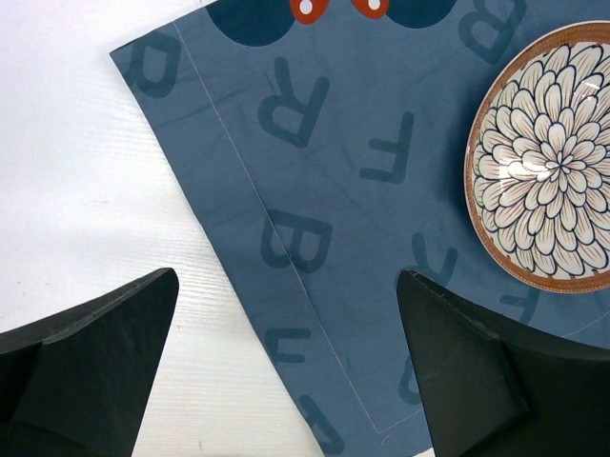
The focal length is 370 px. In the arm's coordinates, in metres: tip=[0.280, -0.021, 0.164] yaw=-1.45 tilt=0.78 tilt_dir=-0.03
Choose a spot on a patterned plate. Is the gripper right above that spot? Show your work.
Patterned plate: pixel (537, 173)
Going straight down, the gripper lands at: (266, 235)
Gap right in the picture ~ 0.223 m
Gap up in the picture ~ 0.051 m
Picture right, in the arm's axes = (cos(yaw), sin(yaw)) = (cos(-1.45), sin(-1.45)) = (0.121, -0.993)
Picture up, in the arm's axes = (-sin(yaw), cos(yaw)) = (0.993, 0.121)
Move = gap right * picture right + gap up * picture up = 0.223 * (0.121, -0.993) + 0.051 * (0.993, 0.121) = (0.078, -0.215) m
Goal = tip + move = (0.280, -0.021) + (0.078, -0.215) = (0.358, -0.236) m
Length of the move = sqrt(0.078**2 + (-0.215)**2) = 0.229 m
Lined up (within 0.02 m)? 0.229 >= 0.02, so no
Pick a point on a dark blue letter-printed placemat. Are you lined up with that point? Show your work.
Dark blue letter-printed placemat: pixel (312, 140)
Going straight down, the gripper lands at: (266, 235)
Gap right in the picture ~ 0.034 m
Gap up in the picture ~ 0.073 m
Picture right, in the arm's axes = (cos(yaw), sin(yaw)) = (cos(-1.45), sin(-1.45)) = (0.121, -0.993)
Picture up, in the arm's axes = (-sin(yaw), cos(yaw)) = (0.993, 0.121)
Move = gap right * picture right + gap up * picture up = 0.034 * (0.121, -0.993) + 0.073 * (0.993, 0.121) = (0.077, -0.025) m
Goal = tip + move = (0.280, -0.021) + (0.077, -0.025) = (0.357, -0.046) m
Length of the move = sqrt(0.077**2 + (-0.025)**2) = 0.081 m
Lined up (within 0.02 m)? 0.081 >= 0.02, so no
